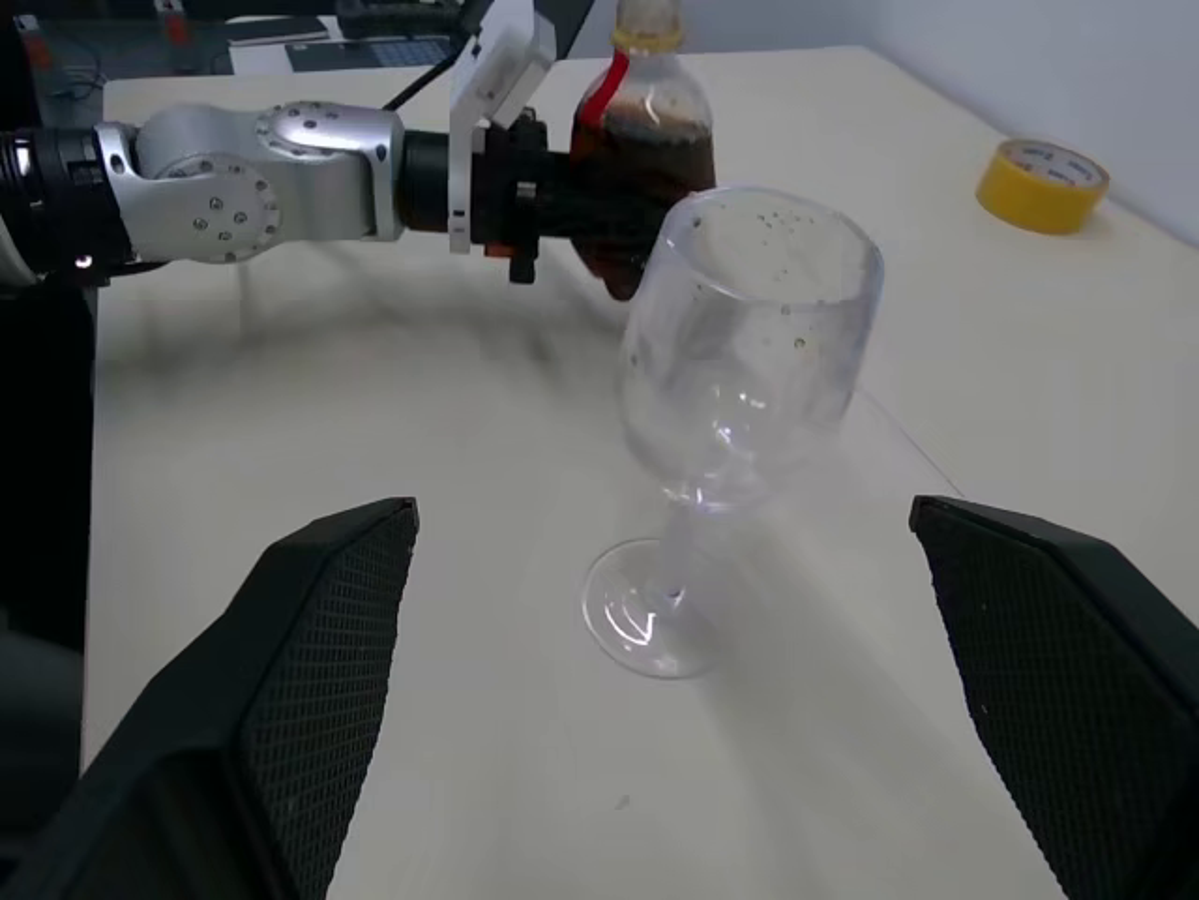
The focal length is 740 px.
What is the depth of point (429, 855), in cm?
24.3
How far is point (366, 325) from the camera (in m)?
0.424
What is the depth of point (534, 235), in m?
0.366
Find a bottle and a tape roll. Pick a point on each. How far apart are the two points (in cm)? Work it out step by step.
Bottle: pixel (643, 120), depth: about 34.0 cm
Tape roll: pixel (1038, 186), depth: about 59.6 cm
Difference across the image: about 34.8 cm
Depth difference = 59.6 - 34.0 = 25.6 cm
Distance = sqrt(difference across the image^2 + depth difference^2) = sqrt(34.8^2 + 25.6^2) = 43.2 cm
